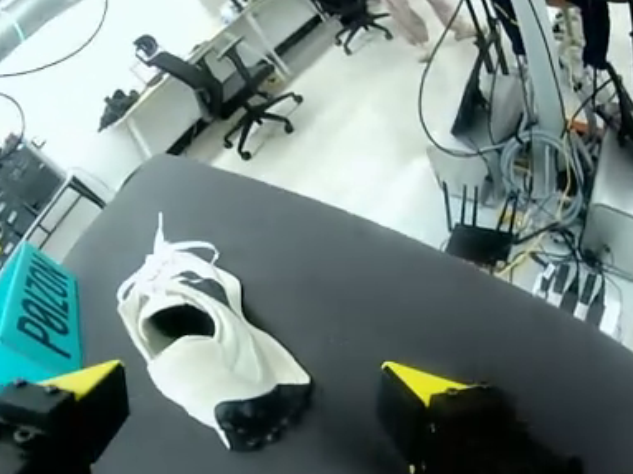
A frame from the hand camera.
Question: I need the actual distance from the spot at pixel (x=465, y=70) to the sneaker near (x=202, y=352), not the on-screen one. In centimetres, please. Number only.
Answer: 212.3

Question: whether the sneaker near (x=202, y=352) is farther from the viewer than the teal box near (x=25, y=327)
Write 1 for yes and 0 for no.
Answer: 0

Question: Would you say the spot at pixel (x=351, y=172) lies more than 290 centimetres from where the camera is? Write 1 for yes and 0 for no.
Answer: 0

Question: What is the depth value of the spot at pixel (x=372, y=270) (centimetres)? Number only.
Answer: 31.2

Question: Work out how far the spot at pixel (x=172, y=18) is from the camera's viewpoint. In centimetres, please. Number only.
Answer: 256.7

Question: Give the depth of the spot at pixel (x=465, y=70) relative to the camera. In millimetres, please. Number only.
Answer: 1764

